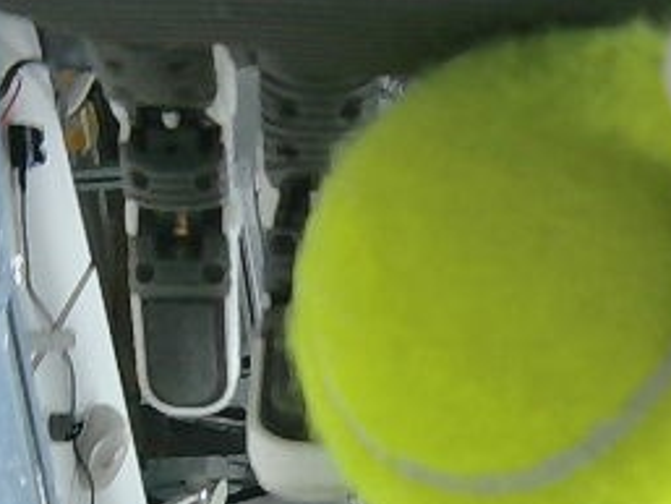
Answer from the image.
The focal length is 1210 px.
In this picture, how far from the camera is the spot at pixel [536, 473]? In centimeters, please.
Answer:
10.5 cm
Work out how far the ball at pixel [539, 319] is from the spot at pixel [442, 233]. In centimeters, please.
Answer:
1.1 cm
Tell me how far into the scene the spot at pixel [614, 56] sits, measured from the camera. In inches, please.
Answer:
4.1 in
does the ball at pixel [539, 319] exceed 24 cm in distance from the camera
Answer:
No
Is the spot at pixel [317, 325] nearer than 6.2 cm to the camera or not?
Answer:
No
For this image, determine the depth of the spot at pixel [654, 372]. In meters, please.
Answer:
0.101 m
